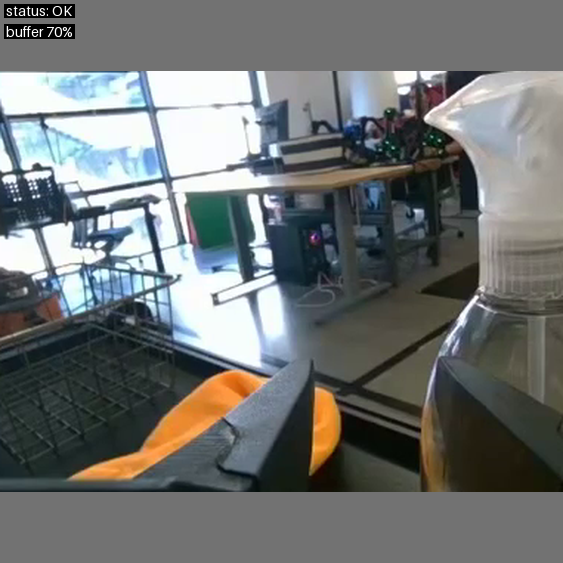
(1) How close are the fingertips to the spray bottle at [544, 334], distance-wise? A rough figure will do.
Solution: 55 millimeters
